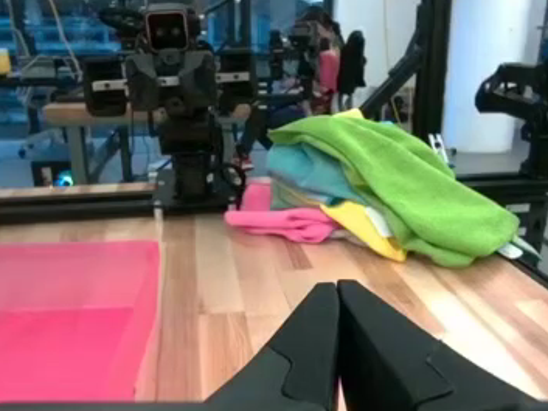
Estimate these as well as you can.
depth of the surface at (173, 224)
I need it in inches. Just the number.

28.0

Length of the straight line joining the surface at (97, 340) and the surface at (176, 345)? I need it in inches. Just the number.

2.8

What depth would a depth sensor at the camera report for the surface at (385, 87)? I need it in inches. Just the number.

29.6

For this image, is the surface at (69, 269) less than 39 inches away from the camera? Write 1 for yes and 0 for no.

1

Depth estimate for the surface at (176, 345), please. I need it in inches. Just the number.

17.0

